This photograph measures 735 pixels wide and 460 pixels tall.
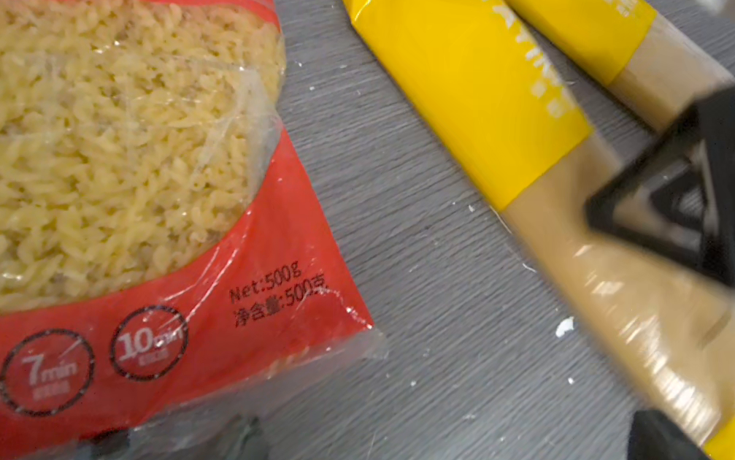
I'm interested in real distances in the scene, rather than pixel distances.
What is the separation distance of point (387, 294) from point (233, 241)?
69mm

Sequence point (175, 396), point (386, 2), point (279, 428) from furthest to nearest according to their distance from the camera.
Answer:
1. point (386, 2)
2. point (279, 428)
3. point (175, 396)

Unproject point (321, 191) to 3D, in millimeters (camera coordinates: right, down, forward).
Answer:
(-19, -18, 228)

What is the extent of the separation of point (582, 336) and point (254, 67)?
188mm

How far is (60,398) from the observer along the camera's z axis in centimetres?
16.2

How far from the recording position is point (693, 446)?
7.9 cm

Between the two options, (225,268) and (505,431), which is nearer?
(225,268)

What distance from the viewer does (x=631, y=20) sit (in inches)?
11.31

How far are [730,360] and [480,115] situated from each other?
15.4 cm

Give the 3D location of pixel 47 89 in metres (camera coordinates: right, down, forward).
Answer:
(-0.106, -0.046, 0.179)

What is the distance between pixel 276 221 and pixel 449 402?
0.099m

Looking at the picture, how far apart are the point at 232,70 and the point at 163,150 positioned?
0.041 meters

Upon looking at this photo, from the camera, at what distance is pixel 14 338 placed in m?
0.159

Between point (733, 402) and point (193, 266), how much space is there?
22.8 cm

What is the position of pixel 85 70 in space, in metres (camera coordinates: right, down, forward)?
(-0.098, -0.054, 0.184)

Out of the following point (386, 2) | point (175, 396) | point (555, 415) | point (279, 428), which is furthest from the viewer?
point (386, 2)

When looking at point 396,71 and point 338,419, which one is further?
point 396,71

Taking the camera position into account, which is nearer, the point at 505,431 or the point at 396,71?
the point at 505,431

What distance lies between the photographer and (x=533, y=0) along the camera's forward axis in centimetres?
28.0

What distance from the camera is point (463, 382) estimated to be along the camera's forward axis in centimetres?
21.2

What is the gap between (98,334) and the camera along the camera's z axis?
16.7 cm

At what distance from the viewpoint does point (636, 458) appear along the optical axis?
0.302 ft

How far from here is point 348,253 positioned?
0.724ft
